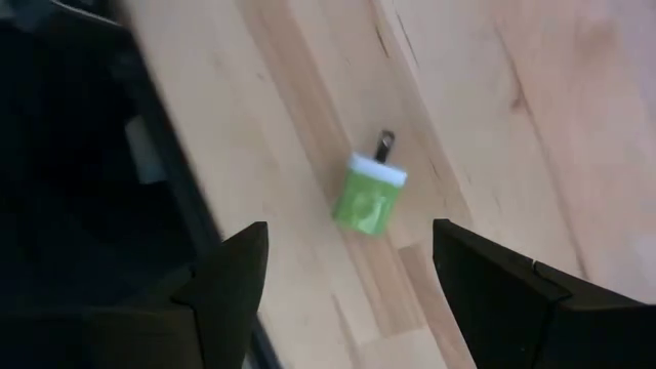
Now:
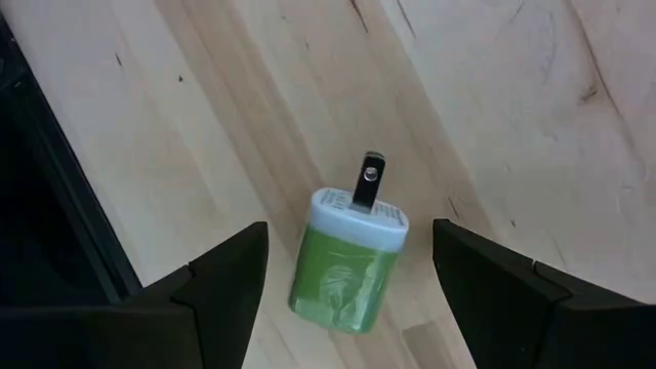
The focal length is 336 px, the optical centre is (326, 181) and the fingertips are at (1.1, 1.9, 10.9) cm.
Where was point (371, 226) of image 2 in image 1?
[386, 169]
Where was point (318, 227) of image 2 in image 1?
[355, 168]
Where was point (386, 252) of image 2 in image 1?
[394, 187]
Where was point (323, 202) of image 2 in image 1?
[358, 156]
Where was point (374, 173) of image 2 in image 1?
[389, 141]
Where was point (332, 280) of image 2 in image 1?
[360, 198]
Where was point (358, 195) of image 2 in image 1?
[378, 155]
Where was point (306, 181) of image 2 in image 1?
[341, 148]
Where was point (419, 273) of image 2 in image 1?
[411, 215]
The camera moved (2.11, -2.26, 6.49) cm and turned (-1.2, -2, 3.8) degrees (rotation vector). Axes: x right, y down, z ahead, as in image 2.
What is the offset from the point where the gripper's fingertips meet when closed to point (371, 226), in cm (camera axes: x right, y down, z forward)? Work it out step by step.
In image 1: (386, 169)
Lens distortion: small
Corrected for the turn = (386, 169) rotated by (1.2, 2, -3.8) degrees = (397, 157)
Parallax in y = 157 - 226 = -69 px
Pixels from centre = 157 - 181 = -24 px
Depth = (focal length · move down - pixels from centre · move ahead) / parallax = (336 · (-2.26) - (-24) · 6.49) / (-69) = (-759.36 - (-155.76)) / (-69) = -603.6 / (-69) = 8.7 cm
Right of the camera = (x - centre x) · depth / focal length = (371 - 326) · 8.7 / 336 = 1.2 cm
Down from the camera = (y - centre y) · depth / focal length = (226 - 181) · 8.7 / 336 = 1.2 cm
Offset = (right, down, depth) - fingertips = (1.2, 1.2, 8.7) - (1.1, 1.9, 10.9) = (0.1, -0.7, -2.2) cm
Between the fingers? maybe
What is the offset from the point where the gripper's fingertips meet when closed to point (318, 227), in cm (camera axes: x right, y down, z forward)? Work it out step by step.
In image 1: (355, 168)
Lens distortion: small
Corrected for the turn = (355, 168) rotated by (1.2, 2, -3.8) degrees = (366, 159)
Parallax in y = 159 - 227 = -68 px
Pixels from centre = 159 - 181 = -22 px
Depth = (focal length · move down - pixels from centre · move ahead) / parallax = (336 · (-2.26) - (-22) · 6.49) / (-68) = (-759.36 - (-142.78)) / (-68) = -616.58 / (-68) = 9.1 cm
Right of the camera = (x - centre x) · depth / focal length = (318 - 326) · 9.1 / 336 = -0.2 cm
Down from the camera = (y - centre y) · depth / focal length = (227 - 181) · 9.1 / 336 = 1.2 cm
Offset = (right, down, depth) - fingertips = (-0.2, 1.2, 9.1) - (1.1, 1.9, 10.9) = (-1.3, -0.7, -1.8) cm
Between the fingers? maybe
